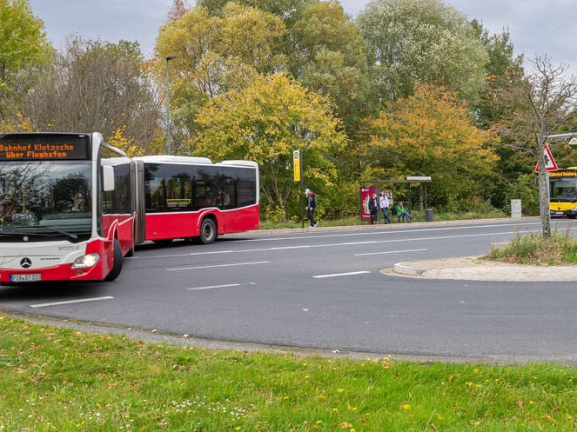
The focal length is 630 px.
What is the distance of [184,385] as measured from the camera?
508 cm

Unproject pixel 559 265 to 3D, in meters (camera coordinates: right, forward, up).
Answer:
(5.79, 13.25, -1.06)

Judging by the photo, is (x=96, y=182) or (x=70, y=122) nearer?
(x=96, y=182)

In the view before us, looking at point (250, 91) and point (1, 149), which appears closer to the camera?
point (1, 149)

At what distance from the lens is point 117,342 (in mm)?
6843

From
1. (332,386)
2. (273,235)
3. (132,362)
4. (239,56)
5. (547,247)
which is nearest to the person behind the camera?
(332,386)

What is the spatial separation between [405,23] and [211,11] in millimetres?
14023

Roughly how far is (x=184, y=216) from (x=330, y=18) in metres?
26.6

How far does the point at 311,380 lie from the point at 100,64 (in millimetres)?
34132

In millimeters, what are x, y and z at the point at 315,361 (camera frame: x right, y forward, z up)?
(257, 6009, -1369)

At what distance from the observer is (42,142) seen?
1076 centimetres

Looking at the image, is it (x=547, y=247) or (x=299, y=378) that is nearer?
(x=299, y=378)

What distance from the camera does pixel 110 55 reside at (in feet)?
130

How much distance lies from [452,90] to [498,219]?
10293 mm

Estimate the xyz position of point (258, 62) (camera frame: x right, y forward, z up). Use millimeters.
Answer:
(-1950, 41009, 9946)

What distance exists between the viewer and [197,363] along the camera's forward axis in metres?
5.87

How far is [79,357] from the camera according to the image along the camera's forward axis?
20.1 feet

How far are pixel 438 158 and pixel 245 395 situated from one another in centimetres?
3538

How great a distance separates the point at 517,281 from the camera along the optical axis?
12.1 metres

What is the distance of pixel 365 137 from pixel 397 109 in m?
3.74

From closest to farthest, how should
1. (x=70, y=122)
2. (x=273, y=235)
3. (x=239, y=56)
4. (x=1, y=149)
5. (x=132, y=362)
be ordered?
(x=132, y=362)
(x=1, y=149)
(x=273, y=235)
(x=70, y=122)
(x=239, y=56)

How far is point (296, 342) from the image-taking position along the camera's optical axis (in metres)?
7.26

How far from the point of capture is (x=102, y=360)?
6.05 meters
